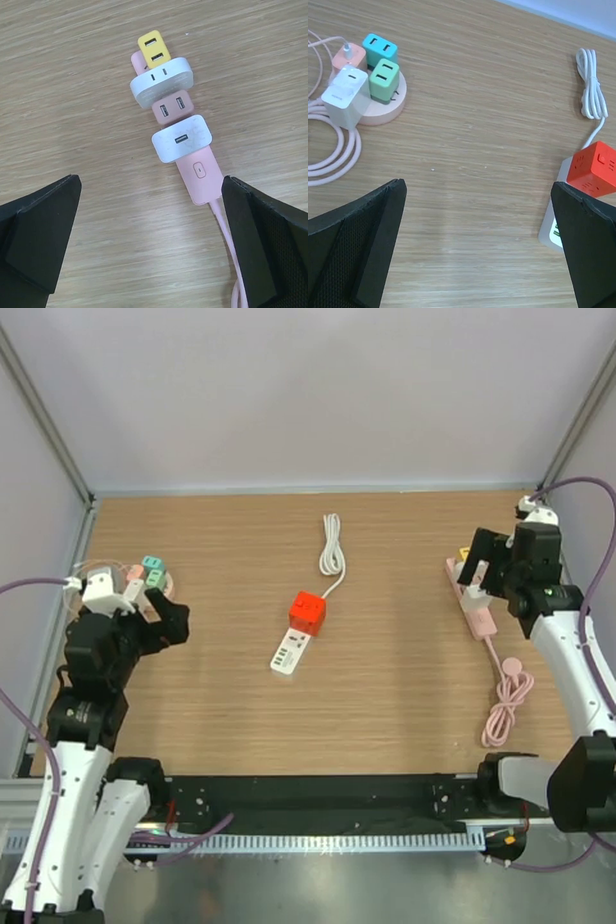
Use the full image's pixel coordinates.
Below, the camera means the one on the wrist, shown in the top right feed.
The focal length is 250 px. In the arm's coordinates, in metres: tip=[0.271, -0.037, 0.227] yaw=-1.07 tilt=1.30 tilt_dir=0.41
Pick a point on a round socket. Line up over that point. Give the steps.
Round socket: pixel (381, 111)
Where the gripper would land: (427, 229)
Error right in the picture ≈ -0.080 m
Error up in the picture ≈ 0.148 m
Picture right, in the arm's axes = (cos(yaw), sin(yaw)) = (cos(-1.07), sin(-1.07)) = (0.480, -0.877)
Picture up, in the arm's axes = (-sin(yaw), cos(yaw)) = (0.877, 0.480)
Move = error right × picture right + error up × picture up = -0.080 × (0.480, -0.877) + 0.148 × (0.877, 0.480) = (0.091, 0.141) m
Goal = tip + move = (0.271, -0.037) + (0.091, 0.141) = (0.362, 0.104) m
Distance to move = √(0.091² + 0.141²) = 0.168 m
Lined up already (within 0.02 m)? 0.168 ≥ 0.02, so no
